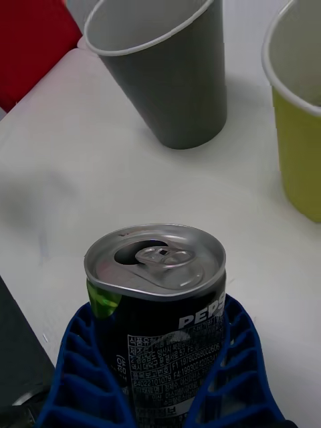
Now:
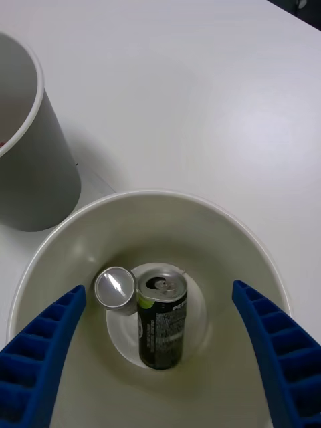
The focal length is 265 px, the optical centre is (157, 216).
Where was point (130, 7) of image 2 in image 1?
out of view
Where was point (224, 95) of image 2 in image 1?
out of view
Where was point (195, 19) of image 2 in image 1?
out of view
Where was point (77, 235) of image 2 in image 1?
[283, 38]
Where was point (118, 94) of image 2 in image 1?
[236, 36]
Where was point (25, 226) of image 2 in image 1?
[190, 135]
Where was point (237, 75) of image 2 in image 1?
out of view
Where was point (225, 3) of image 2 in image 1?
out of view
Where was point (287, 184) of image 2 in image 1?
out of view
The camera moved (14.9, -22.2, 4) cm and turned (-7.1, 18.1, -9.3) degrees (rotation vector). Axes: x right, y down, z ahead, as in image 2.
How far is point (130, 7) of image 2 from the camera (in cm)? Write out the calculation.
Match in image 1: out of view, so can't triangulate
Depth by eye ≈ 66.5 cm
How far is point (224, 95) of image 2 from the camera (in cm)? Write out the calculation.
Match in image 1: out of view, so can't triangulate
Depth by eye ≈ 57.1 cm
